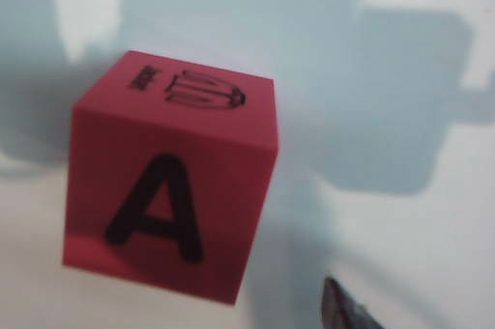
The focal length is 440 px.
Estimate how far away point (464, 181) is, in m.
0.154
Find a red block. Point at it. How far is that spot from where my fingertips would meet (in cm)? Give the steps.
Where the fingertips would meet: at (150, 287), depth: about 9.6 cm
Red block: at (173, 146), depth: about 10.8 cm
Ahead = object depth - fingertip depth = 10.8 - 9.6 = 1.2 cm
Right of the fingertips: about 0.5 cm
Down from the fingertips: about -3.0 cm
Distance = sqrt(ahead^2 + right^2 + down^2) = sqrt(1.2^2 + 0.5^2 + (-3.0)^2) = 3.3 cm
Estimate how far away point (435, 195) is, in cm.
15.8
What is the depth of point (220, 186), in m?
0.111
